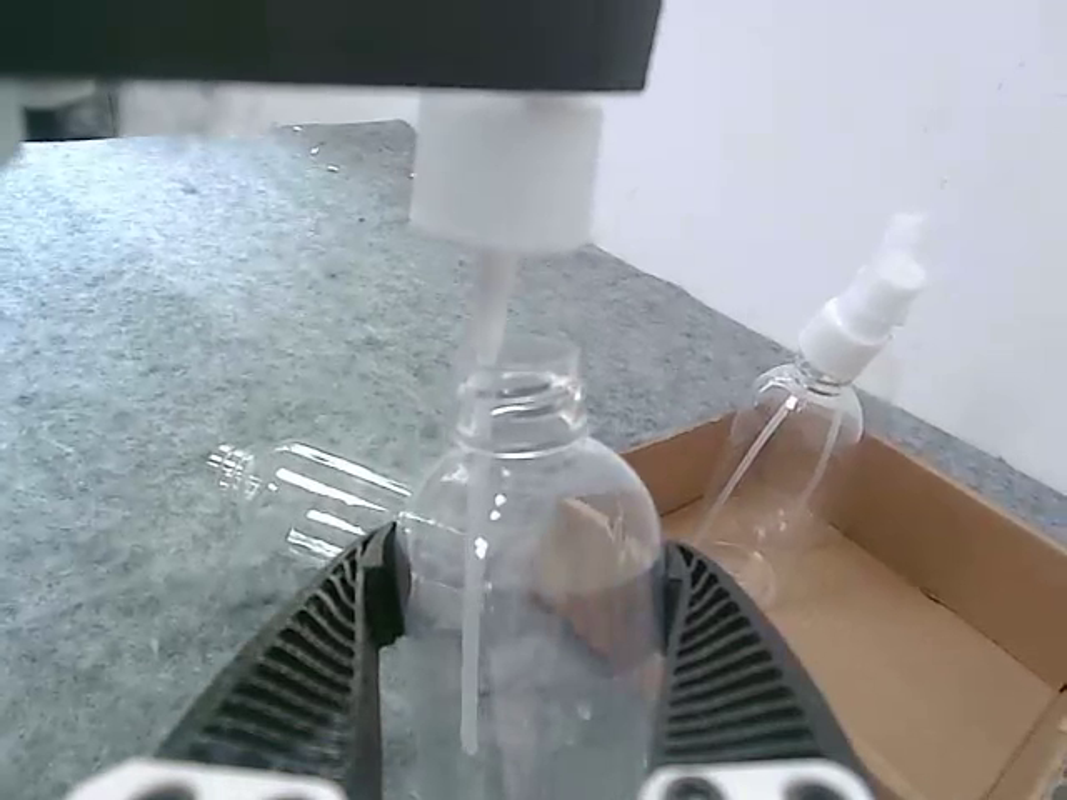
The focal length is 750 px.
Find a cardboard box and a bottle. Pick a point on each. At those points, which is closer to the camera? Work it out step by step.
Cardboard box: at (924, 617), depth ≈ 31.9 cm
Bottle: at (527, 654), depth ≈ 12.5 cm
Compare the depths: 12.5 < 31.9
Closer: bottle
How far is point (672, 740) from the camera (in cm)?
8.9
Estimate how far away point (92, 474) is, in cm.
29.6
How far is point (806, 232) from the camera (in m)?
0.494
